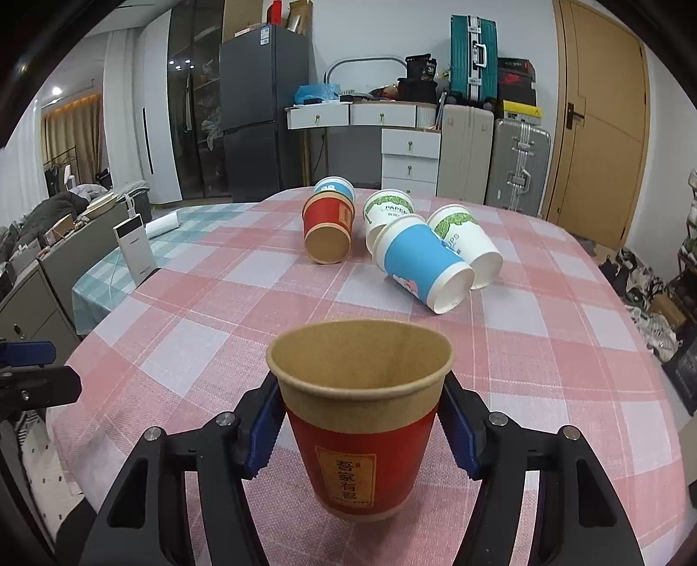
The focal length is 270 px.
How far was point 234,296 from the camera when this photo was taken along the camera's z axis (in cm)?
27.3

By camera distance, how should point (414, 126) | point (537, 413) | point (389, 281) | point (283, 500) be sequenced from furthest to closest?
point (414, 126) > point (389, 281) > point (537, 413) > point (283, 500)

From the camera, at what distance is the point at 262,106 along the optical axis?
1389mm

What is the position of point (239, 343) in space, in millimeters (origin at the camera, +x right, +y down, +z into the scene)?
(-107, 38, 219)

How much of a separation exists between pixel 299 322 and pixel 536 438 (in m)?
0.210

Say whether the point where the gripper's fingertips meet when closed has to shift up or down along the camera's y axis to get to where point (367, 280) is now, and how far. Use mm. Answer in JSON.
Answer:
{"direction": "up", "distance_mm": 60}

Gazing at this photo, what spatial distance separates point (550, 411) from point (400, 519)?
0.456 ft

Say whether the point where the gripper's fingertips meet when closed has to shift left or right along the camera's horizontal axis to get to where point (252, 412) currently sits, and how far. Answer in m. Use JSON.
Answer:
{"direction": "left", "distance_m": 0.037}

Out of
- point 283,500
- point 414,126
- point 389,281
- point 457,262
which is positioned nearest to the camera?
point 283,500

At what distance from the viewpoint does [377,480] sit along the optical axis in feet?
0.279

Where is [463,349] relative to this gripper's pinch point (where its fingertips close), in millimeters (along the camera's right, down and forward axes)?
(87, 5, 84)

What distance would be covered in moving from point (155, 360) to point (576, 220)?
8.563ft

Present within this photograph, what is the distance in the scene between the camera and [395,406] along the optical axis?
7.4 centimetres

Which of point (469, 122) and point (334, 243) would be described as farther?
point (469, 122)

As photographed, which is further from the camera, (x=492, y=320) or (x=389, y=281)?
(x=389, y=281)

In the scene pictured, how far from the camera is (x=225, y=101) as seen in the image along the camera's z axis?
4.569 feet

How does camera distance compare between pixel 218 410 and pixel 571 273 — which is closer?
pixel 218 410

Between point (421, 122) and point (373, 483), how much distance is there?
5.537 feet

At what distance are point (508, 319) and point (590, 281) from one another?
0.737ft

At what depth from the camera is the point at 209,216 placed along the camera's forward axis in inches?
30.15

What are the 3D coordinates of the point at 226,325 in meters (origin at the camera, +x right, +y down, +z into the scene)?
(-0.129, 0.024, 0.236)

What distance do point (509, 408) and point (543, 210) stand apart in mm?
2251

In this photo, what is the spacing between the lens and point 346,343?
0.433 feet

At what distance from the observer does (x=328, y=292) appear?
277mm

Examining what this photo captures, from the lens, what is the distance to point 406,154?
140.9cm

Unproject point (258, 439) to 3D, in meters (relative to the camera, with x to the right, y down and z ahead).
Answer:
(-0.032, 0.043, 0.071)

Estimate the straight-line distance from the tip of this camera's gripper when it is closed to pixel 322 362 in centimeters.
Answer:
2.1
